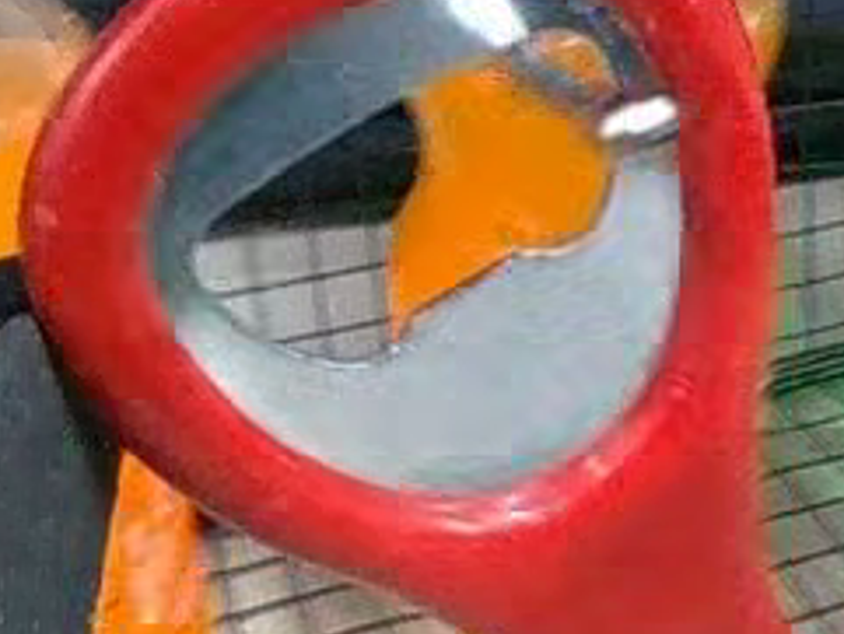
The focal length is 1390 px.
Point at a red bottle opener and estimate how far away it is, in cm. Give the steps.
Location: (537, 471)
Edges: (76, 371), (764, 317)
Span in pixels = sqrt((764 - 76)^2 + (371 - 317)^2) = 690 px
Physical span ≈ 4.3 cm
Distance from the camera = focal length * physical span / span in pixels = 1390 * 4.3 / 690 = 8.7 cm
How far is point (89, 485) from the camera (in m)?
0.087
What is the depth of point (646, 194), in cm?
8.9
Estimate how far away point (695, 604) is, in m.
0.095
